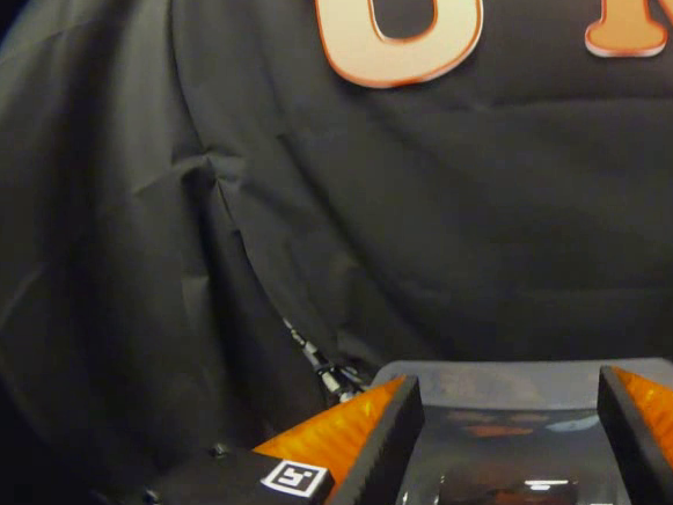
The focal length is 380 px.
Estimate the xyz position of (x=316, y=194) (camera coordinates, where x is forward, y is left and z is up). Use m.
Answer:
(0.735, 0.042, 0.126)

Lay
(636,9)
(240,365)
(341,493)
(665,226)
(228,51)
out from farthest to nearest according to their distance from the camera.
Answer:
(240,365) → (228,51) → (665,226) → (636,9) → (341,493)

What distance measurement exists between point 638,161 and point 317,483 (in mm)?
561

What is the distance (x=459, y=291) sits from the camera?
2.230ft

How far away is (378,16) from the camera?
477mm

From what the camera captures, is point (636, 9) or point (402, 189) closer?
point (636, 9)

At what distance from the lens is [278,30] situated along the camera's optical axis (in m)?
0.586

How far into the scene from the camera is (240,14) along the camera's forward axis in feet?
1.973

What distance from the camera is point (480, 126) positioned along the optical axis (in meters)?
0.490

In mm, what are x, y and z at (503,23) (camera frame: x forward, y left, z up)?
(388, -186, 356)

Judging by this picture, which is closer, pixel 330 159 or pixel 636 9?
pixel 636 9

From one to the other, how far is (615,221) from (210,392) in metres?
0.831

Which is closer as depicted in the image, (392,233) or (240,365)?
(392,233)

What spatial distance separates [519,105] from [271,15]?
1.639ft

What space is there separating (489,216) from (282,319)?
51.5 centimetres

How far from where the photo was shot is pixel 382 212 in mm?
670

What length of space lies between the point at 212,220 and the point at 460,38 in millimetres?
551

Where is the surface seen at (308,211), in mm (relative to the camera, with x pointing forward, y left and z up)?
(758, 58, 90)

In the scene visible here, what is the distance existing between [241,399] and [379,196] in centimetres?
57.5

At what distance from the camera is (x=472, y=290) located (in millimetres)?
663

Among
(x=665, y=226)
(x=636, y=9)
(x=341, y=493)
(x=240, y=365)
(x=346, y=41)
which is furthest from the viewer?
(x=240, y=365)

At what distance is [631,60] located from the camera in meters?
0.318

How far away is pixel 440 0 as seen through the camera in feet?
1.354
